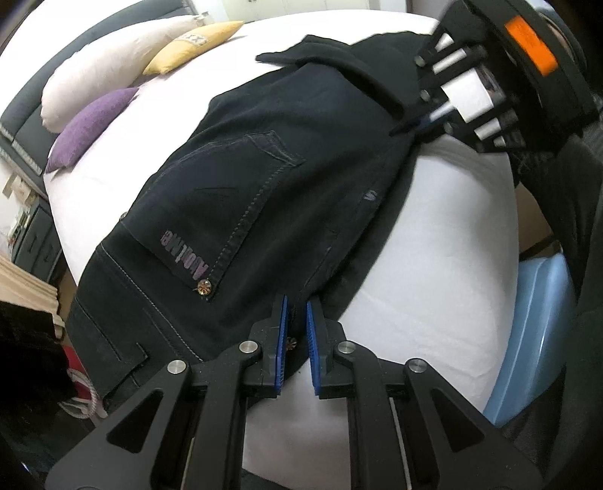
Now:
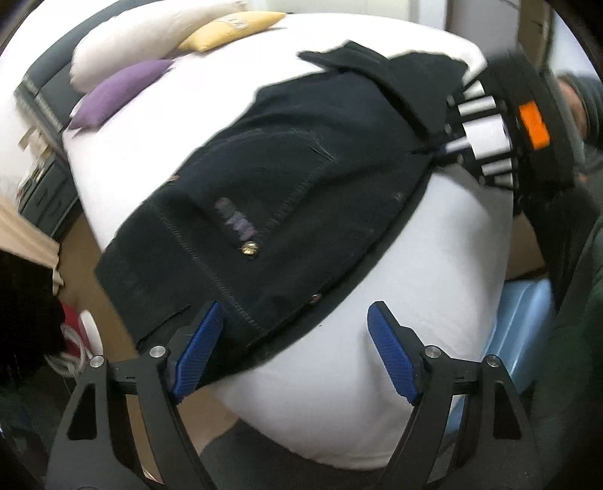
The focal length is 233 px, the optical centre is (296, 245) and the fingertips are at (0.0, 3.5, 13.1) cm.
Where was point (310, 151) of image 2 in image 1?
[266, 157]
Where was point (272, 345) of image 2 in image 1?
[250, 396]
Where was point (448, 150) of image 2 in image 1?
[431, 121]
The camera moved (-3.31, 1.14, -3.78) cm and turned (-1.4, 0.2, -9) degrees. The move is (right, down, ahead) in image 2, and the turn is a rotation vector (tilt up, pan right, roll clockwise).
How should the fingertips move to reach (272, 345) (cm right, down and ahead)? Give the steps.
Same point in image 1: (250, 396)
Lens distortion: too large to triangulate
Depth ≈ 15.7 cm
Right of the camera ≈ -1.7 cm
Down from the camera ≈ 7.2 cm
From the fingertips = (right, down, depth) − fingertips = (-1.7, 7.2, 15.7) − (0.0, 3.5, 13.1) = (-1.7, 3.7, 2.6) cm
Between the fingers? no
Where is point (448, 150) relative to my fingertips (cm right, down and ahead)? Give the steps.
Same point in image 1: (431, 121)
Lens distortion: too large to triangulate
Depth ≈ 19.4 cm
Right of the camera ≈ 16.1 cm
Down from the camera ≈ -10.0 cm
From the fingertips = (right, down, depth) − fingertips = (16.1, -10.0, 19.4) − (0.0, 3.5, 13.1) = (16.1, -13.5, 6.3) cm
Between the fingers? no
